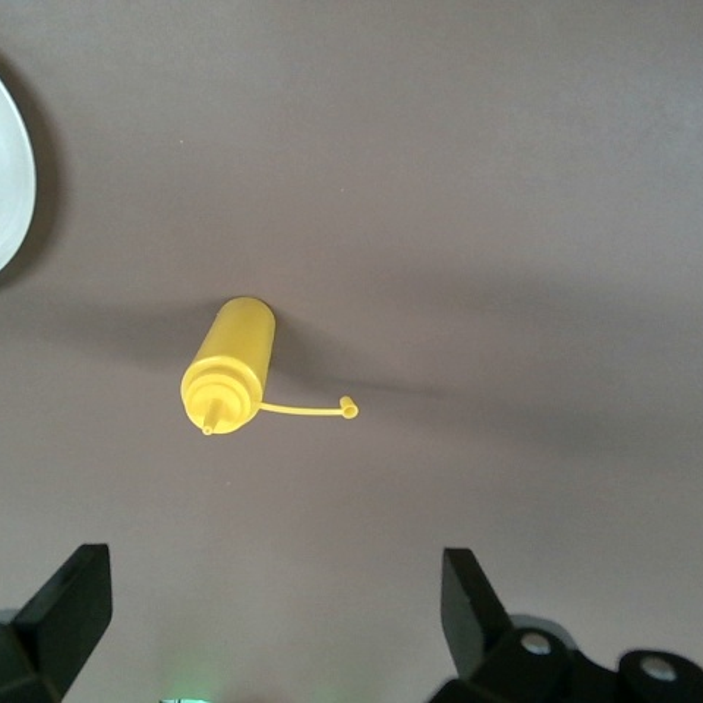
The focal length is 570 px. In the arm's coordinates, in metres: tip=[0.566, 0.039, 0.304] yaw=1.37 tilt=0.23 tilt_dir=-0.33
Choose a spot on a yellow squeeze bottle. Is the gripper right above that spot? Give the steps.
Yellow squeeze bottle: at (224, 377)
Going straight down, the gripper lands at: (312, 301)
Offset right in the picture ≈ -0.045 m
Offset up in the picture ≈ -0.007 m
Picture right, in the arm's axes = (cos(yaw), sin(yaw)) = (cos(1.37), sin(1.37)) = (0.199, 0.980)
Picture up, in the arm's axes = (-sin(yaw), cos(yaw)) = (-0.980, 0.199)
Move = offset right * picture right + offset up * picture up = -0.045 * (0.199, 0.980) + (-0.007) * (-0.980, 0.199) = (-0.002, -0.045) m
Target = tip + move = (0.566, 0.039) + (-0.002, -0.045) = (0.564, -0.006) m
Length of the move = sqrt((-0.002)^2 + (-0.045)^2) = 0.045 m
Lined up (within 0.02 m)? 0.045 >= 0.02, so no
